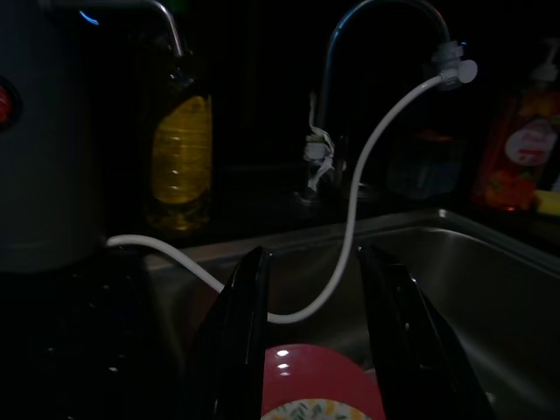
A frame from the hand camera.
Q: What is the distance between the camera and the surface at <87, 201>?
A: 0.334 metres
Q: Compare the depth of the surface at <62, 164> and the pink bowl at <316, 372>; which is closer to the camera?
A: the surface at <62, 164>
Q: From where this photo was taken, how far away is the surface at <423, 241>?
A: 0.593 metres
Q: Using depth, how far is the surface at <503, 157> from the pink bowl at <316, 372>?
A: 0.442 metres
